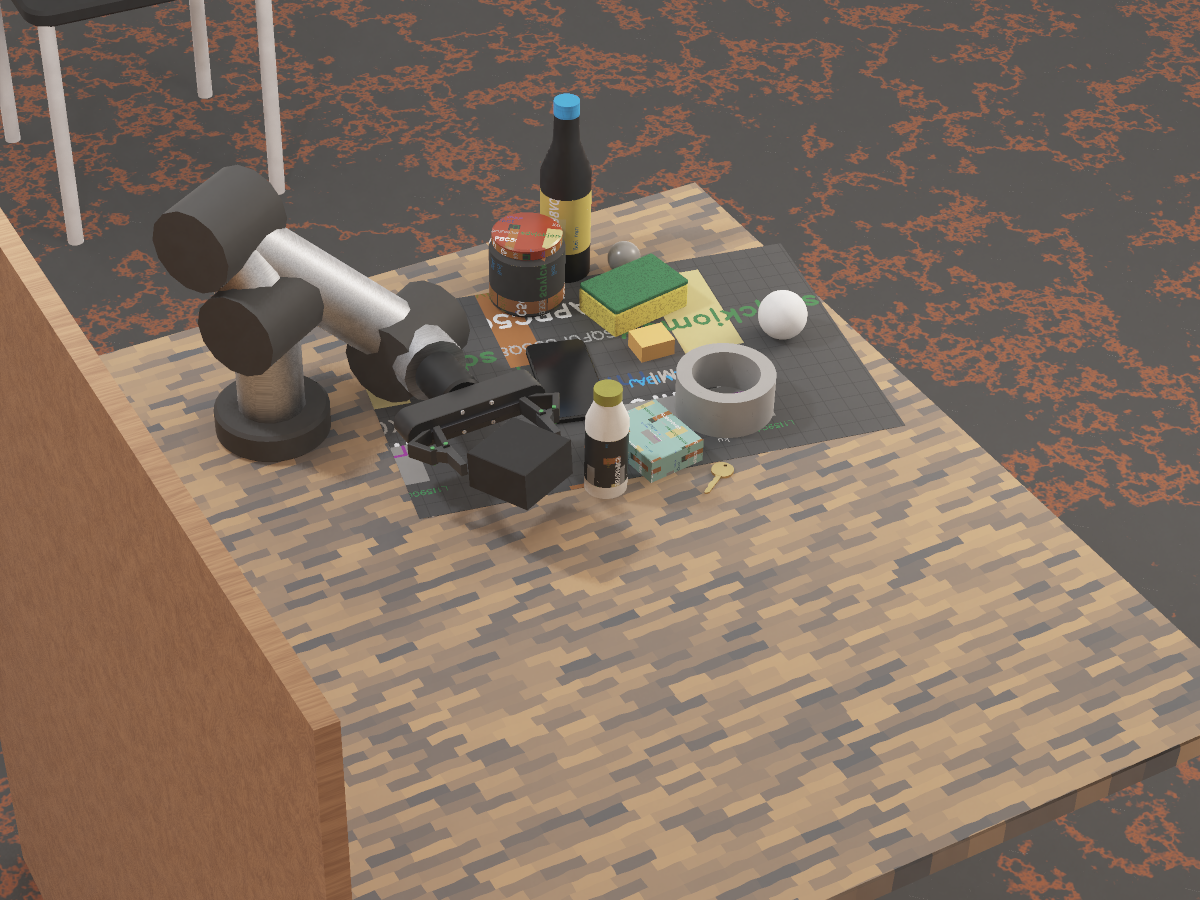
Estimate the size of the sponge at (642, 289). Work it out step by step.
Physical size ≈ 12.0 cm
Edges: (586, 314), (680, 274)
Size in the image = sqrt((680 - 586)^2 + (314 - 274)^2) = 102 px
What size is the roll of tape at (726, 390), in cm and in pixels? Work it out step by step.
Physical size ≈ 10.8 cm
Edges: (675, 390), (774, 390)
Size in the image = 774 - 675 = 99 px
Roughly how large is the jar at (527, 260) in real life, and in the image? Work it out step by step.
Physical size ≈ 12.2 cm
Edges: (527, 212), (527, 317)
Size in the image = 317 - 212 = 105 px
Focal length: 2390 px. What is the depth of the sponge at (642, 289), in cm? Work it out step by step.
Distance = focal length * physical size / size in the image = 2390 * 12.0 / 102 = 281.2 cm
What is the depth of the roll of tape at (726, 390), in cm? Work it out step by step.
Distance = focal length * physical size / size in the image = 2390 * 10.8 / 99 = 260.7 cm
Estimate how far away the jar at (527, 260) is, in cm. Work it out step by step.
Distance = focal length * physical size / size in the image = 2390 * 12.2 / 105 = 277.7 cm
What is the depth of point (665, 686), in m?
2.307
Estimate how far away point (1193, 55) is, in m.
4.829
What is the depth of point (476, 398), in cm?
249.6
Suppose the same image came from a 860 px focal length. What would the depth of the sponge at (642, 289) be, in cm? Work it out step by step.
Distance = focal length * physical size / size in the image = 860 * 12.0 / 102 = 101.2 cm
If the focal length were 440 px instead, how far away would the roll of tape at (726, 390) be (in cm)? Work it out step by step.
Distance = focal length * physical size / size in the image = 440 * 10.8 / 99 = 48.0 cm
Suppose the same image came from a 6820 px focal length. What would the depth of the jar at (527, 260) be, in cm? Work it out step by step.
Distance = focal length * physical size / size in the image = 6820 * 12.2 / 105 = 792.4 cm
